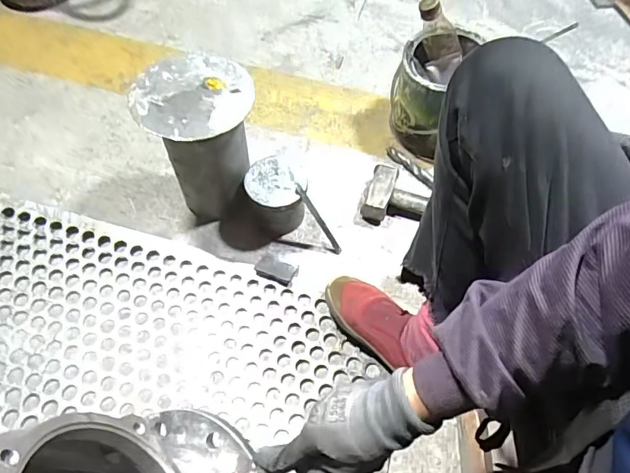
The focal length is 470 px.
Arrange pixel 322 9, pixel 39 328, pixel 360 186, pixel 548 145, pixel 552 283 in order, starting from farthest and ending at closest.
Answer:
pixel 322 9 → pixel 360 186 → pixel 39 328 → pixel 548 145 → pixel 552 283

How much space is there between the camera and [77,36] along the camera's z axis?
37.68 inches

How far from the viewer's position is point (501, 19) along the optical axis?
3.316 ft

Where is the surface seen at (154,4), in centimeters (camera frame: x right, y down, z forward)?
(-33.6, -48.7, 101.2)

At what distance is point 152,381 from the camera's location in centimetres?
63.3

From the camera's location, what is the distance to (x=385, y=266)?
0.723 m

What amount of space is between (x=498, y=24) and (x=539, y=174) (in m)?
0.777

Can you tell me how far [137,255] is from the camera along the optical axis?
0.724 m

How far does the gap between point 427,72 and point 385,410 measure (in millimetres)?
581

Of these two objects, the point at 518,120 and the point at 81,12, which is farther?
the point at 81,12

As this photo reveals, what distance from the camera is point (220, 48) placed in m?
0.980

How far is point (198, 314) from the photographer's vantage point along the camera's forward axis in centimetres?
68.2

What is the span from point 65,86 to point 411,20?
692 millimetres

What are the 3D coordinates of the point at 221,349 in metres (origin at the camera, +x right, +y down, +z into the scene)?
(-0.128, 0.156, 0.659)

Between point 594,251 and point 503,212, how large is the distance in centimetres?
9.8

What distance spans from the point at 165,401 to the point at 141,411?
3.1 centimetres

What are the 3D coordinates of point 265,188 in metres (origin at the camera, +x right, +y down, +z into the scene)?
(-0.070, -0.069, 0.690)

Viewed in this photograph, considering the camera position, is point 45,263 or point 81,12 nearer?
point 45,263

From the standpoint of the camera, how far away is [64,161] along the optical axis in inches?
32.19

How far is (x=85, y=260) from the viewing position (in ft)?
2.359

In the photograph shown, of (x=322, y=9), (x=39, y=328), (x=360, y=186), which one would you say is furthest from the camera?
(x=322, y=9)

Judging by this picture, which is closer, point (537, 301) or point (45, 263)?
point (537, 301)

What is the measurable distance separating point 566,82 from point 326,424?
357mm
